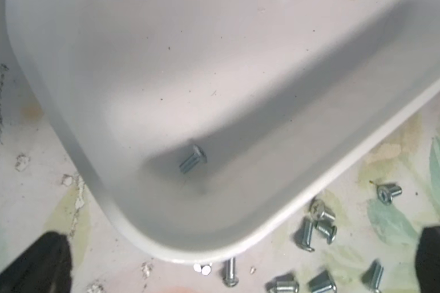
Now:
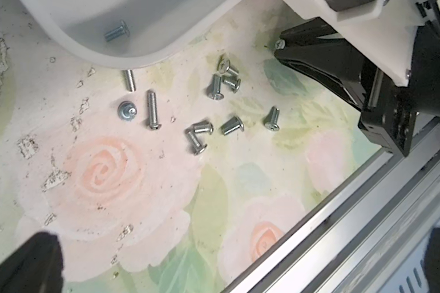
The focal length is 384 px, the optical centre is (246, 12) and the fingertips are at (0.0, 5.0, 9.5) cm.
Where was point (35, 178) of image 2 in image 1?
out of view
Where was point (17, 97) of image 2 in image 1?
[90, 236]
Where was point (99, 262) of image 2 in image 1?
out of view
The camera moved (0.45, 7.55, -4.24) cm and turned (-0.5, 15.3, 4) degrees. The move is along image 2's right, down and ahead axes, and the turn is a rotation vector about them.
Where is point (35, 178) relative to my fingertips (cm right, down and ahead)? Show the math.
Same point in image 1: out of view, so can't triangulate
Depth: about 22.4 cm
Right of the camera: about -12.3 cm
Down from the camera: about 9.0 cm
From the fingertips = (right, down, depth) - fingertips = (-12.3, 9.0, 22.4) - (0.0, 5.0, 9.5) = (-12.3, 4.0, 12.9) cm
Is that point where the fingertips would close? no
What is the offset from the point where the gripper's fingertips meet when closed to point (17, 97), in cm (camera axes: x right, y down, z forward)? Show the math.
Same point in image 1: (90, 236)
Lens distortion: small
Without the rotation = (90, 236) rotated by (0.5, -15.3, -4) degrees = (-26, 282)
Parallax in y = 282 - 97 = 185 px
Pixels from centre = 282 - 12 = 270 px
Depth = (focal length * move down - pixels from centre * move ahead) / parallax = (384 * 7.55 - 270 * (-4.24)) / 185 = (2899.2 - (-1144.8)) / 185 = 4044 / 185 = 21.9 cm
Right of the camera: about -13.1 cm
Down from the camera: about 4.4 cm
From the fingertips = (right, down, depth) - fingertips = (-13.1, 4.4, 21.9) - (0.0, 5.0, 9.5) = (-13.1, -0.6, 12.4) cm
Is that point where the fingertips would close? no
